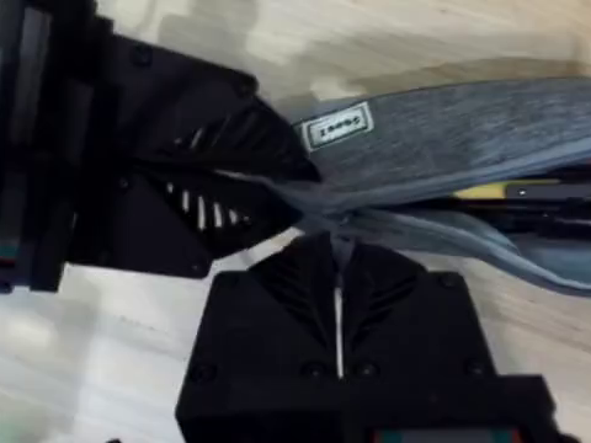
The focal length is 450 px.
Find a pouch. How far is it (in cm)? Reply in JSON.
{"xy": [405, 147], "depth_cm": 21.2}
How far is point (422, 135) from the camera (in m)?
0.21
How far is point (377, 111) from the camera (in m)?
0.23
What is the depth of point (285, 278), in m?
0.17
